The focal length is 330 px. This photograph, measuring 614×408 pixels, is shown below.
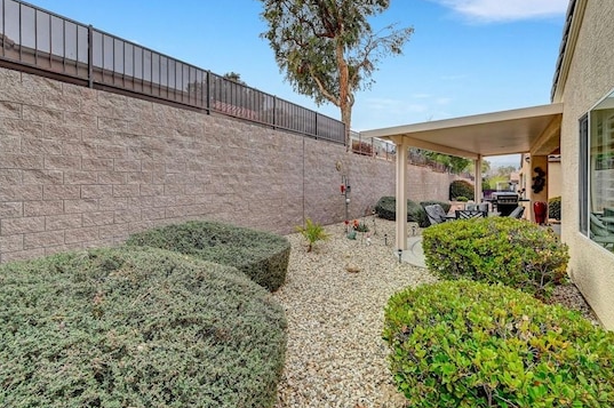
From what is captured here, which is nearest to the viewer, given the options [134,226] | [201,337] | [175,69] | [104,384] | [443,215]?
[104,384]

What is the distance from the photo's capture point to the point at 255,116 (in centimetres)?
818

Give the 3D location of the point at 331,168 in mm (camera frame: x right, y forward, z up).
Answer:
(816, 11305, 1238)

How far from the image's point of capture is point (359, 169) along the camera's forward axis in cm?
1310

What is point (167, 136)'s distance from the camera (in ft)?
18.7

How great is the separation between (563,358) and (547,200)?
1299cm

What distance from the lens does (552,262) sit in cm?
405

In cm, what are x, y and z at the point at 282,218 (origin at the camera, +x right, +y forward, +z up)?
(-65, 893, -38)

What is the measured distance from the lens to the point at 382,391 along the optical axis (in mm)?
2718

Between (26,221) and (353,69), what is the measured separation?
11.9 meters

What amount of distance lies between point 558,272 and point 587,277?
60 centimetres

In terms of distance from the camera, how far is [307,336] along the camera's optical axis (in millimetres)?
3669

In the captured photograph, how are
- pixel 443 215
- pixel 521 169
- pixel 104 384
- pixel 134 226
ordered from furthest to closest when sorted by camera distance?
pixel 521 169 → pixel 443 215 → pixel 134 226 → pixel 104 384

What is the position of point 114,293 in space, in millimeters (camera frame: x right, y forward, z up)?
(-1257, 2201, -577)

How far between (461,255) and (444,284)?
6.67 ft

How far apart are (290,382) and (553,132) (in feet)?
25.5

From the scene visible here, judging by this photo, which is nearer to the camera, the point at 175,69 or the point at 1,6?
the point at 1,6

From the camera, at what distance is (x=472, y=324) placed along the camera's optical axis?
2.07 metres

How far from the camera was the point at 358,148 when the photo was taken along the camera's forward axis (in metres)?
14.0

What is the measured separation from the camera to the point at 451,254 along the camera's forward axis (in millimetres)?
4690

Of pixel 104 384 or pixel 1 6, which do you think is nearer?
pixel 104 384

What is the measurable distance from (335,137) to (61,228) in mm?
9241

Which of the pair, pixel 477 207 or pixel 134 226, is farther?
pixel 477 207
